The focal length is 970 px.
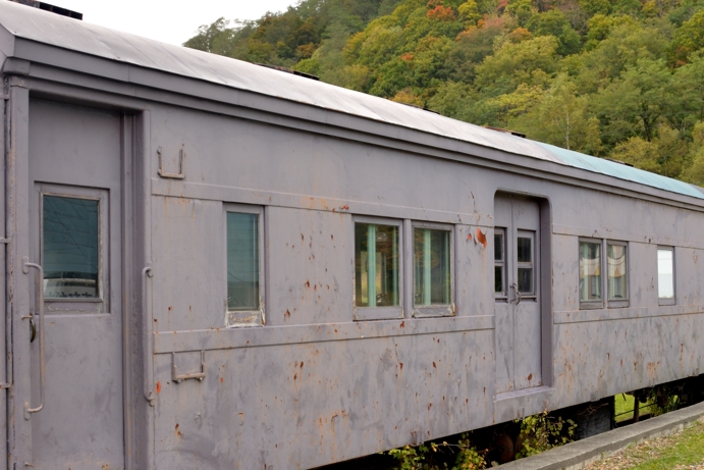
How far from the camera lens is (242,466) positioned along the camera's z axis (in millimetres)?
6089

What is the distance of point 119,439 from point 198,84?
2.14 m

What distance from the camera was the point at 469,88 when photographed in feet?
256

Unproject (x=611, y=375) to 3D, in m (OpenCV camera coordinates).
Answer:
(3.13, 1.70, 11.68)

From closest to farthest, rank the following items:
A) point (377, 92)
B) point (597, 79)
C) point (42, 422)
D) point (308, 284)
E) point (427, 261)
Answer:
point (42, 422) < point (308, 284) < point (427, 261) < point (377, 92) < point (597, 79)

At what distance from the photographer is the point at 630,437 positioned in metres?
10.7

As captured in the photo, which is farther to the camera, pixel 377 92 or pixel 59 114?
pixel 377 92

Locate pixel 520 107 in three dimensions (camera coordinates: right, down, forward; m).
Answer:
(13.04, -9.85, 76.24)

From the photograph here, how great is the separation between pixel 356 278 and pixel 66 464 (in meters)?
2.85

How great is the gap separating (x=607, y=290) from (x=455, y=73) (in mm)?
69045

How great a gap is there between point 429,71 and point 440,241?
228ft

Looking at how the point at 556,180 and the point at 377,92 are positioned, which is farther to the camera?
the point at 377,92

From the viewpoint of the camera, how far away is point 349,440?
711cm

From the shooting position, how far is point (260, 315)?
637 centimetres

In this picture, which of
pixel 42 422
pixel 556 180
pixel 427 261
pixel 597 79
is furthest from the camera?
pixel 597 79

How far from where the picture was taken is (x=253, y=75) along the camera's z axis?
671cm

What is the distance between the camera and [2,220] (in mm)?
4735

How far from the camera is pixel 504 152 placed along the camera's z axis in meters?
9.33

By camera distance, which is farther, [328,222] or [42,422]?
[328,222]

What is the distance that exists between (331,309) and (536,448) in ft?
14.0

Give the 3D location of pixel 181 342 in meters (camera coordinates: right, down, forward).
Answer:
(-1.01, 0.63, 5.66)

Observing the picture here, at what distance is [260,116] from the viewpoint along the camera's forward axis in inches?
250

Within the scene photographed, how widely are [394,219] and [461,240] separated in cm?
112
